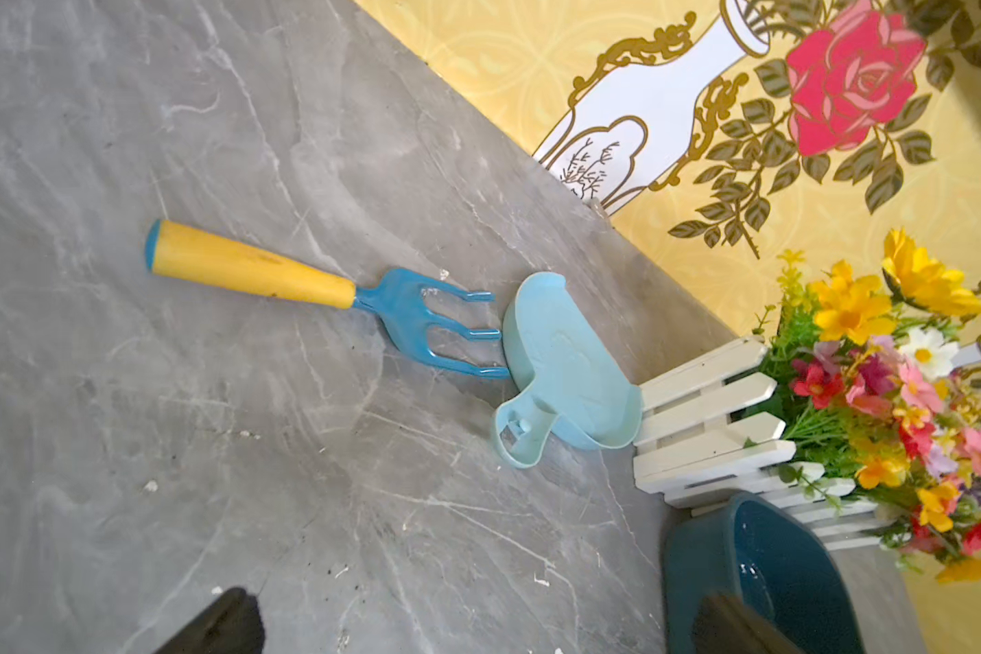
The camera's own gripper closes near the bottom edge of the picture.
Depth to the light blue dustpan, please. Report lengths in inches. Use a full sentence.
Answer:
In camera coordinates, the light blue dustpan has a depth of 14.9 inches.
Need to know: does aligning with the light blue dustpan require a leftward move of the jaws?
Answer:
no
